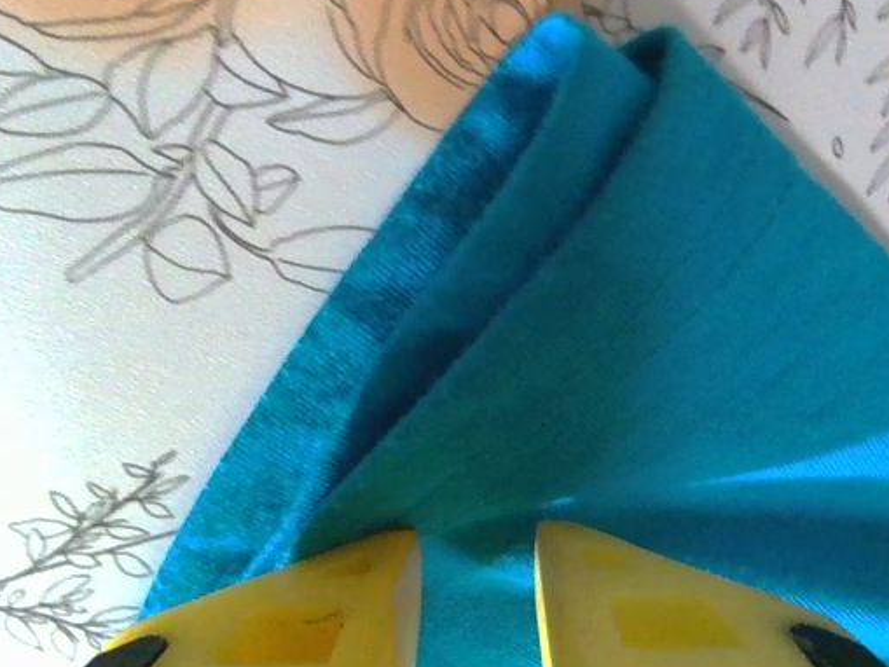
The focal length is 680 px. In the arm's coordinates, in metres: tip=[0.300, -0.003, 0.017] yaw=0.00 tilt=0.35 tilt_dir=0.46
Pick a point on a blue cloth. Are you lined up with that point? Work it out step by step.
Blue cloth: pixel (610, 322)
Where the gripper would land: (470, 548)
Gap right in the picture ≈ 0.017 m
Gap up in the picture ≈ 0.034 m
Picture right, in the arm's axes = (cos(yaw), sin(yaw)) = (cos(0.00), sin(0.00)) = (1.000, 0.000)
Picture up, in the arm's axes = (-sin(yaw), cos(yaw)) = (0.000, 1.000)
Move = gap right · picture right + gap up · picture up = 0.017 · (1.000, 0.000) + 0.034 · (0.000, 1.000) = (0.017, 0.034) m
Goal = tip + move = (0.300, -0.003) + (0.017, 0.034) = (0.317, 0.031) m
Length of the move = √(0.017² + 0.034²) = 0.038 m
Lined up (within 0.02 m)? 0.038 ≥ 0.02, so no
